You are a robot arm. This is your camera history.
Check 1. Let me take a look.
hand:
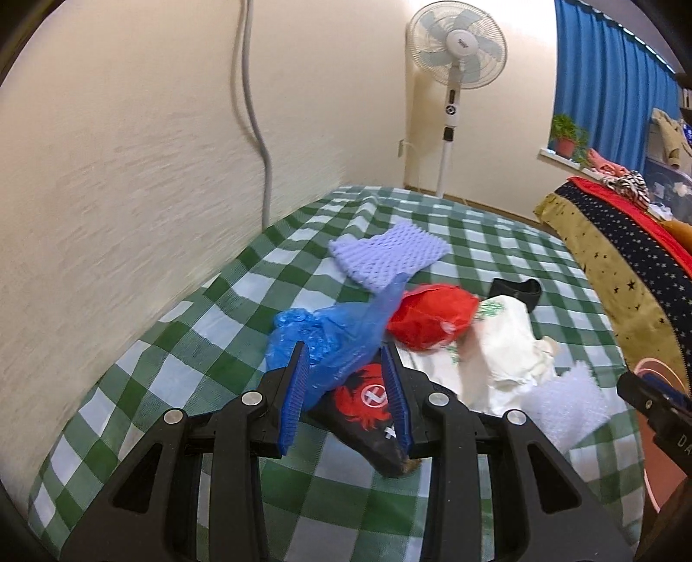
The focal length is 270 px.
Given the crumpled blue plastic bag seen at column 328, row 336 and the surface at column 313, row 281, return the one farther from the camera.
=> The surface at column 313, row 281
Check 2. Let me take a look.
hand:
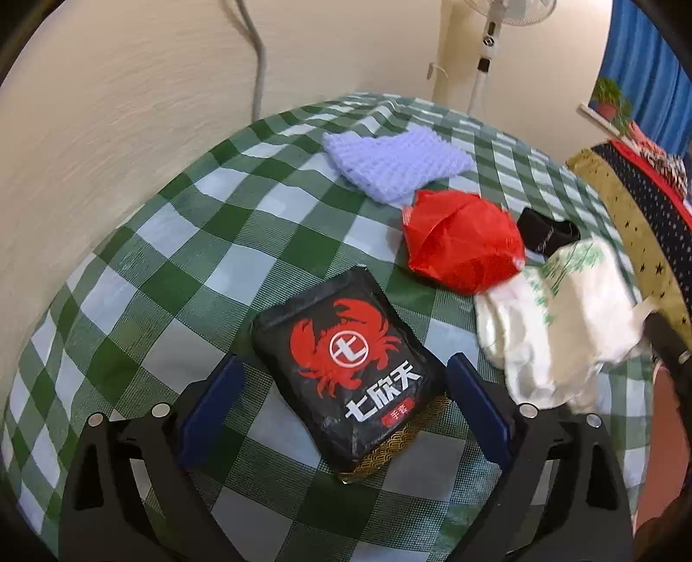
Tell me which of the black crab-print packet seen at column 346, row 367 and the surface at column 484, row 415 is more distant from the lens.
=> The black crab-print packet seen at column 346, row 367
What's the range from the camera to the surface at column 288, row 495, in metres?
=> 0.080 m
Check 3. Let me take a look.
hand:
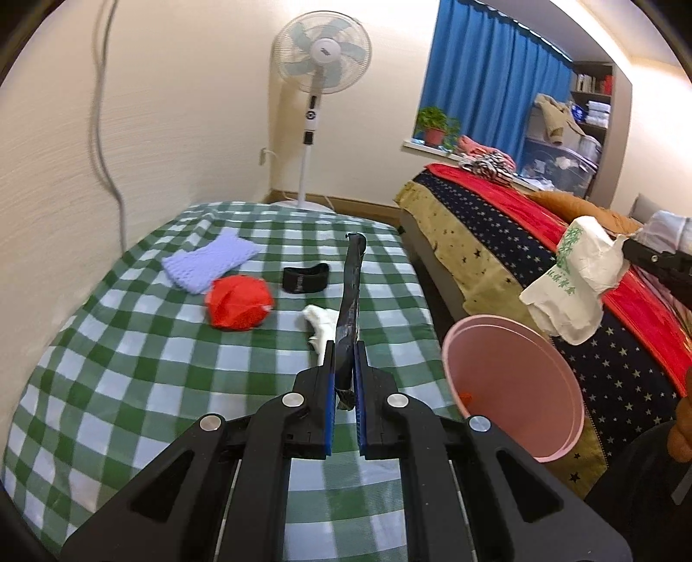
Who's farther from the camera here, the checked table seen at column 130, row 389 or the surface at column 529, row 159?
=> The surface at column 529, row 159
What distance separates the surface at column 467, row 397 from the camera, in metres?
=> 0.438 m
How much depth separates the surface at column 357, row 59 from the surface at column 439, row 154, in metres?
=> 0.547 m
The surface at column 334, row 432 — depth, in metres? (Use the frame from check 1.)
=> 0.143 m
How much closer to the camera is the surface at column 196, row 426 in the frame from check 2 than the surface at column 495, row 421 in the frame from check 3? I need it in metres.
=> 0.346 m
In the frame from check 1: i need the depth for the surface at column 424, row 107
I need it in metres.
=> 1.156 m
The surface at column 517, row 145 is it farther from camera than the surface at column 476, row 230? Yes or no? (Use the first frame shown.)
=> Yes
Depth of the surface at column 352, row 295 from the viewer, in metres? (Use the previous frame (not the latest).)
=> 0.120 m
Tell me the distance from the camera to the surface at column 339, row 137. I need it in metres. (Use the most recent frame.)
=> 1.358 m
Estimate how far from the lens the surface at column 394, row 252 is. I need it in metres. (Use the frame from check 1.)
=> 0.298 m
